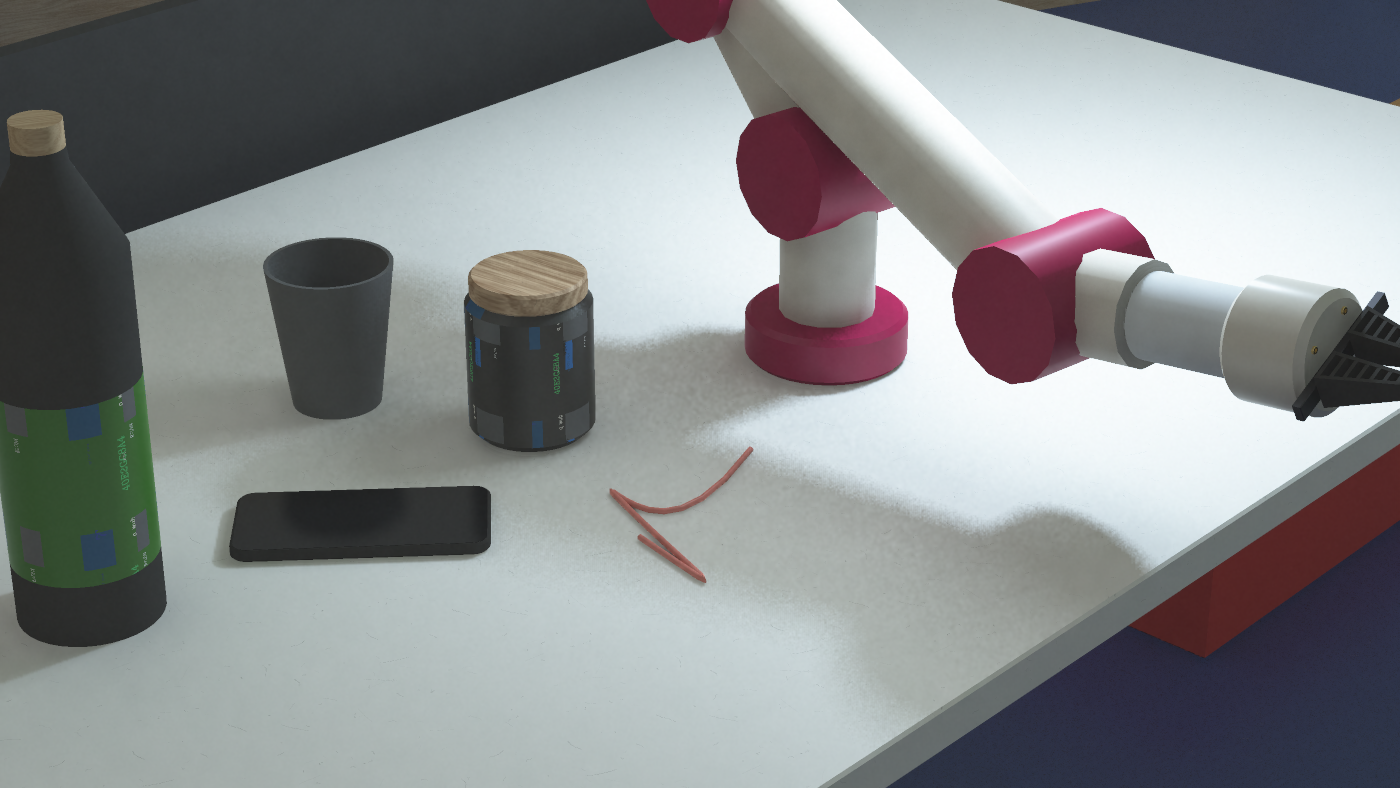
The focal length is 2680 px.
the depth at the phone near [361, 523] (metres)?
=> 1.68 m
Is the camera more than 1.1 m away from the surface at [46, 549]?
=> Yes
Please tell me the depth of the cup near [332, 322] as seen from the camera. (in metres)
=> 1.79 m
i need the depth for the surface at [955, 172]
(in metres)
=> 1.71 m
